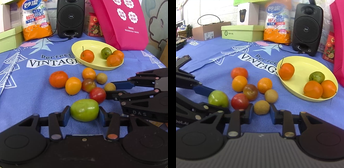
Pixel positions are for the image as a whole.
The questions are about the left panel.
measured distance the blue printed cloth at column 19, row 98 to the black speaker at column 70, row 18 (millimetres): 378
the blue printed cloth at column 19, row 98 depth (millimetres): 165
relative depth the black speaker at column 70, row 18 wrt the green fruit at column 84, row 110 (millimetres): 220
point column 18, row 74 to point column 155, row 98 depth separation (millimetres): 110
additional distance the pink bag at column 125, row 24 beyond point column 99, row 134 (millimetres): 233
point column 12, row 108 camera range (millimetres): 145
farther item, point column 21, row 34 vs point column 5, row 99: point column 21, row 34
